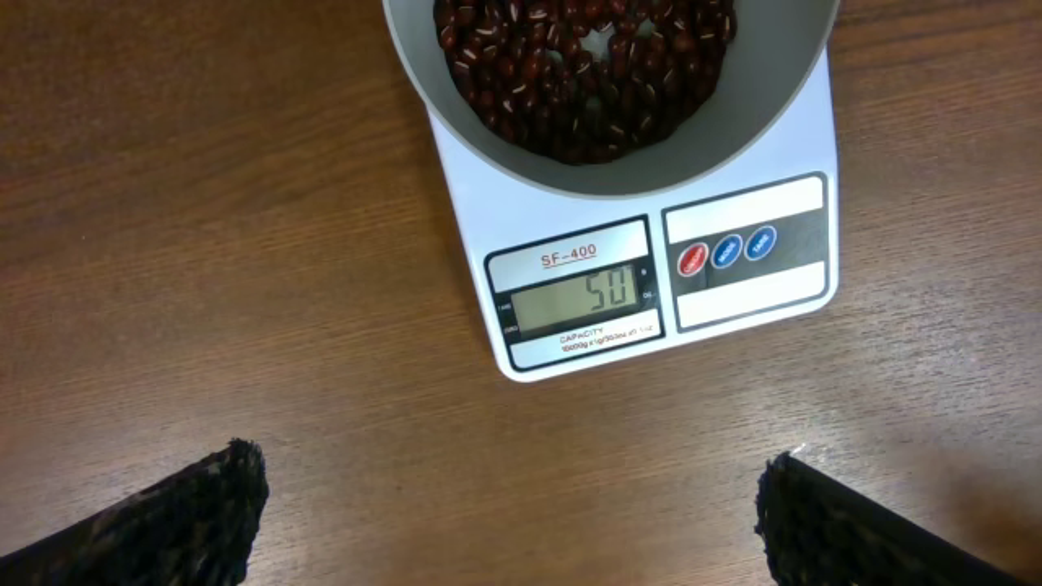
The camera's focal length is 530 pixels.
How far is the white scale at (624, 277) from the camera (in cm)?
21.6
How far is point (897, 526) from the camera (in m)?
0.069
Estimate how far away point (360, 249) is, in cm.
23.2
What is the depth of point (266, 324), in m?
0.238
